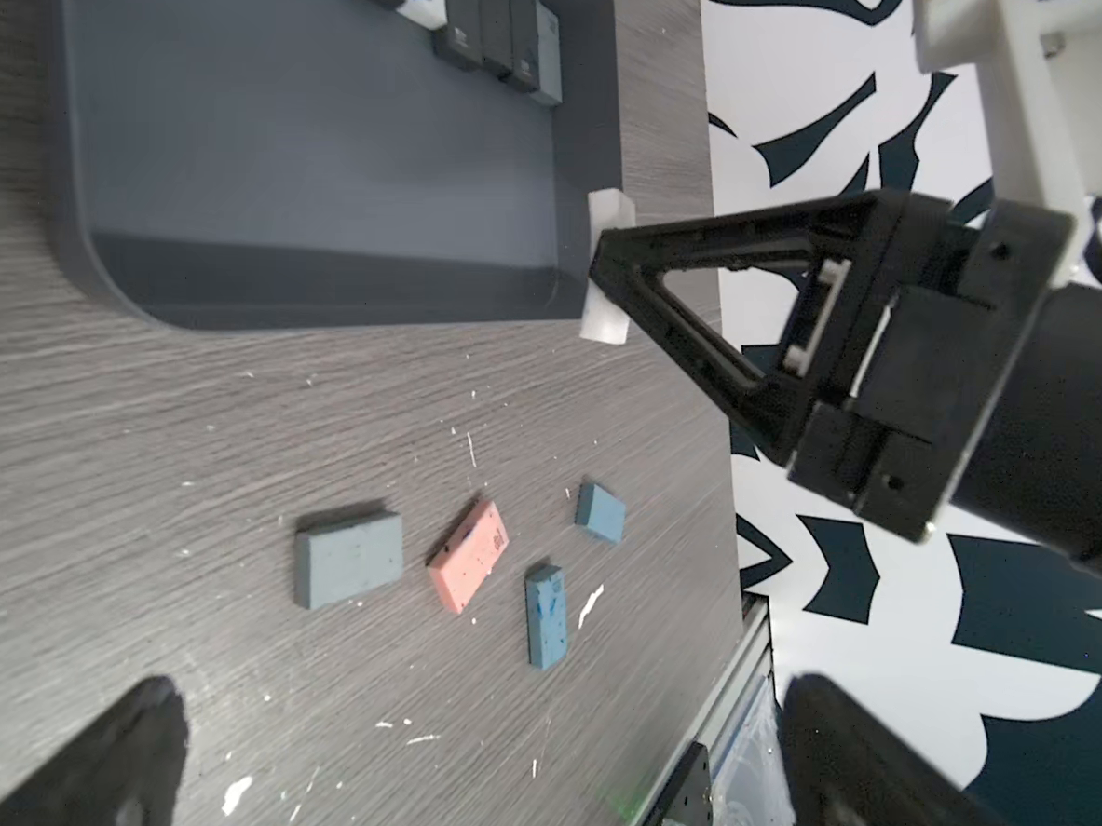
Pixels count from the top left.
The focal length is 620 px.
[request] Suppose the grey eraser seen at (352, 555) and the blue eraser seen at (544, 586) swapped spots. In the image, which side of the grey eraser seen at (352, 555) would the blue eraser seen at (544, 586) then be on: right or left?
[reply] Left
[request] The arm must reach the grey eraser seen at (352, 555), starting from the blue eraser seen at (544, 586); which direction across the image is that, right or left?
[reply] Left
